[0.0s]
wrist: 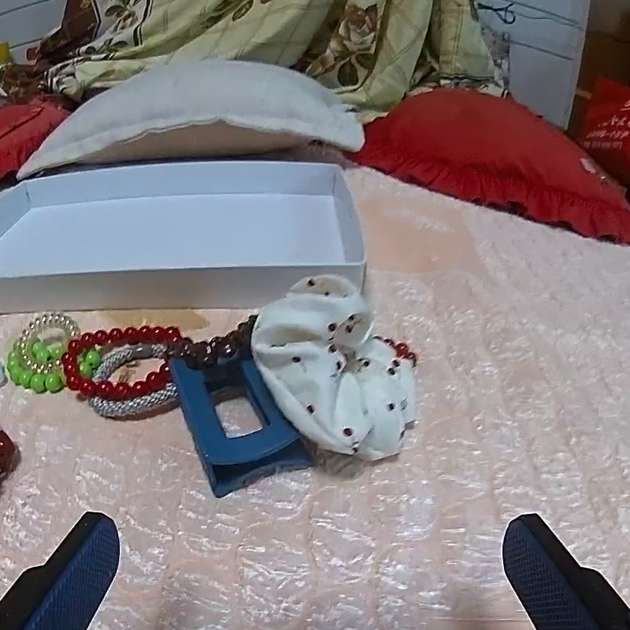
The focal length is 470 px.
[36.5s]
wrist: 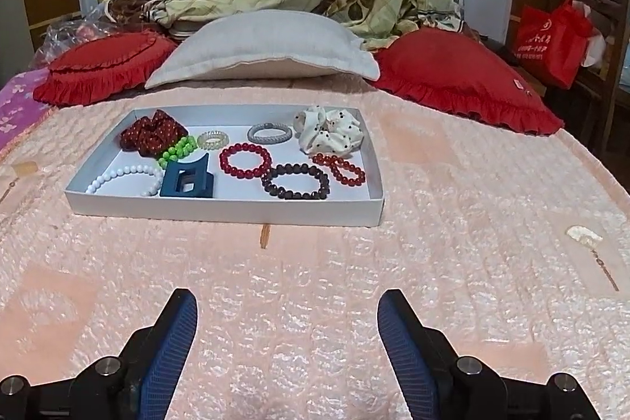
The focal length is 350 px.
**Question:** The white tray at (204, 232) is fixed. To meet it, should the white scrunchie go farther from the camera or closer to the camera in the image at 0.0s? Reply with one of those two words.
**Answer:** farther

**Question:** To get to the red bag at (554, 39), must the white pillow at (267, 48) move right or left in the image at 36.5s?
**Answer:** right

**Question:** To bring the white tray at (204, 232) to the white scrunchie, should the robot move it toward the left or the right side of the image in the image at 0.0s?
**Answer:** right

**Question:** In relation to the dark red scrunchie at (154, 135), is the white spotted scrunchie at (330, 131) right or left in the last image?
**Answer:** right

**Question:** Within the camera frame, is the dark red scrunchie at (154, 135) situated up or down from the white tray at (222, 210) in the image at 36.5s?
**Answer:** up

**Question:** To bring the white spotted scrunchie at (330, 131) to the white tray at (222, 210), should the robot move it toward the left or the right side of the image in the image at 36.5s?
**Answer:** left

